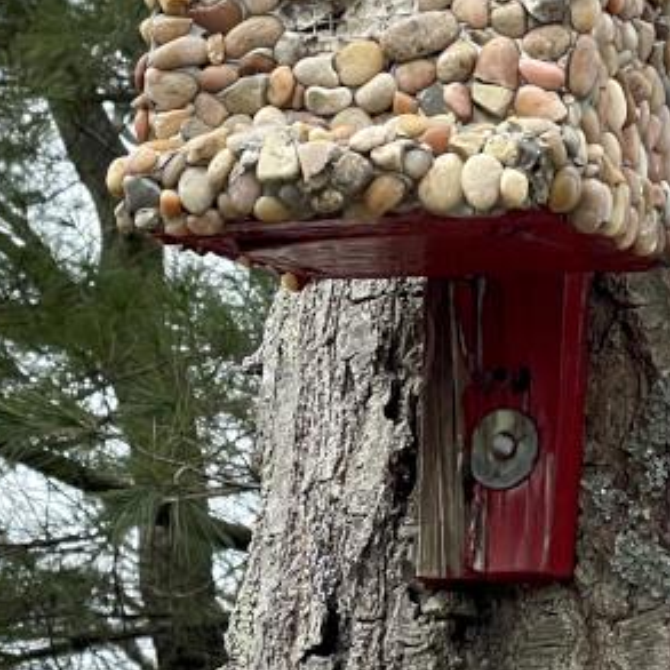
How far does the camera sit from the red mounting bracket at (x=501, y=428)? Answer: From where the picture was taken, the red mounting bracket at (x=501, y=428) is about 133.9 centimeters away.
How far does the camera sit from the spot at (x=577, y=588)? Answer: From where the picture was taken, the spot at (x=577, y=588) is about 133.9 centimeters away.
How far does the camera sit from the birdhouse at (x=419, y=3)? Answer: From where the picture was taken, the birdhouse at (x=419, y=3) is about 124.3 centimeters away.
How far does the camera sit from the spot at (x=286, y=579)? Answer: From where the picture was taken, the spot at (x=286, y=579) is about 141.8 centimeters away.
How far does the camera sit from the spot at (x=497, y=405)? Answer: From where the picture was taken, the spot at (x=497, y=405) is about 134.1 centimeters away.
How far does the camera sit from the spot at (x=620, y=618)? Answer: From where the picture was taken, the spot at (x=620, y=618) is about 133.2 centimeters away.
